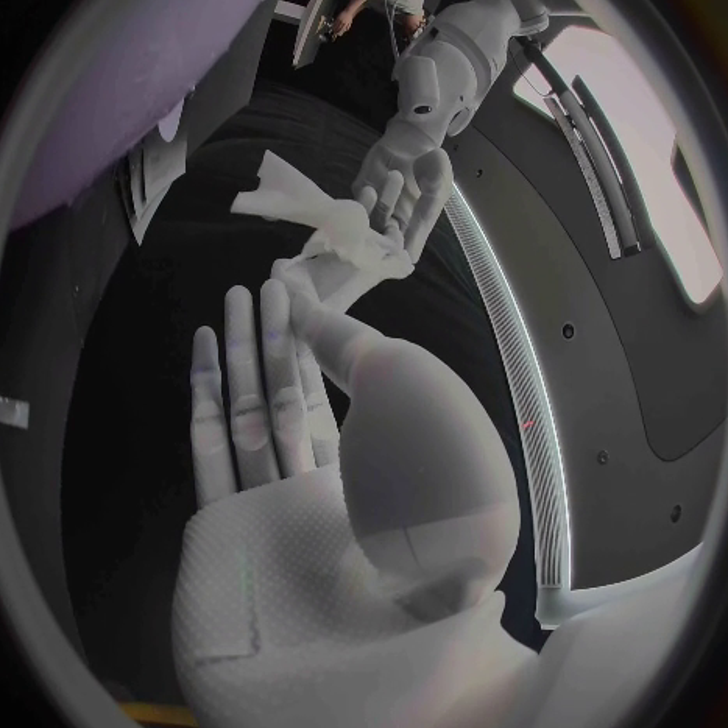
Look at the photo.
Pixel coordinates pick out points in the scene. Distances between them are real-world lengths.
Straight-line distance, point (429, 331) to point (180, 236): 0.987 m.
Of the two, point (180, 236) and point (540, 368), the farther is point (540, 368).
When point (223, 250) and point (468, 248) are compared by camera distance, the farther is point (468, 248).
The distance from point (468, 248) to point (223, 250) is 1.784 m.
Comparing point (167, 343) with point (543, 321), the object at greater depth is point (543, 321).
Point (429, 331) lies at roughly 0.913 m from the camera.
